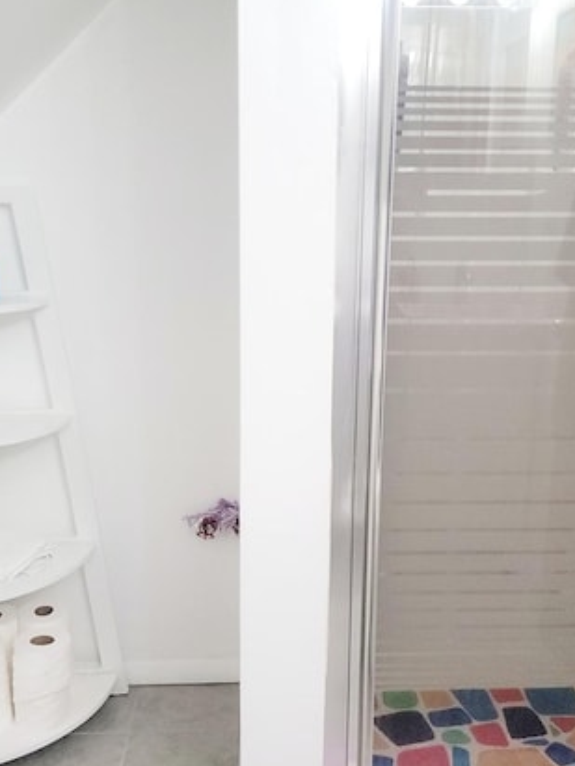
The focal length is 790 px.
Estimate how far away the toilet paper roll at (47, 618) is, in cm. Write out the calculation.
Edge pixels: (18, 627), (69, 628)
Real size ≈ 12.6 cm
Apparent size = √((69 − 18)² + (628 − 627)²) = 51 px
Distance from the camera = focal length × real size ÷ apparent size = 790 × 12.6 ÷ 51 = 195.2 cm
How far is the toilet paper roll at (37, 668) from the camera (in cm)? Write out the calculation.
Edge pixels: (39, 633), (39, 699)
Real size ≈ 15.8 cm
Apparent size = 699 − 633 = 66 px
Distance from the camera = focal length × real size ÷ apparent size = 790 × 15.8 ÷ 66 = 189.1 cm
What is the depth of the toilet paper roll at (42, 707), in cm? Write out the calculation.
Edge pixels: (14, 718), (70, 703)
Real size ≈ 13.8 cm
Apparent size = √((70 − 14)² + (718 − 703)²) = 58 px
Distance from the camera = focal length × real size ÷ apparent size = 790 × 13.8 ÷ 58 = 188.0 cm
